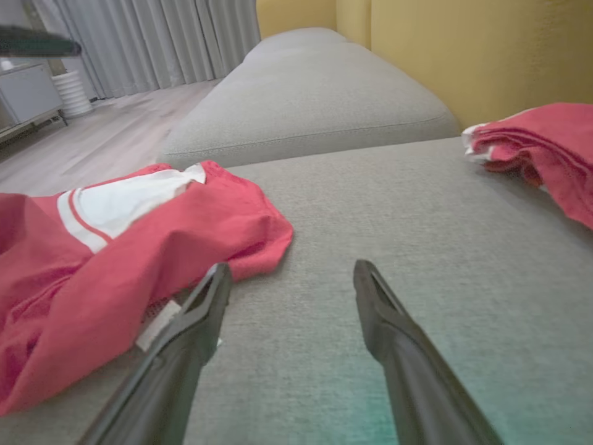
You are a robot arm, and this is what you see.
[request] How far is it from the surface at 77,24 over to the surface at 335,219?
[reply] approx. 409.5 centimetres
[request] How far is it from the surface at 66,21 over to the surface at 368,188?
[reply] approx. 413.7 centimetres
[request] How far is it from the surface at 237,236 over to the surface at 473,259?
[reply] approx. 12.8 centimetres
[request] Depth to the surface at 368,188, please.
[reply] approx. 23.9 centimetres
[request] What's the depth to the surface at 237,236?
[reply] approx. 17.1 centimetres
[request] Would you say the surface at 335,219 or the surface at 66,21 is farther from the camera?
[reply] the surface at 66,21
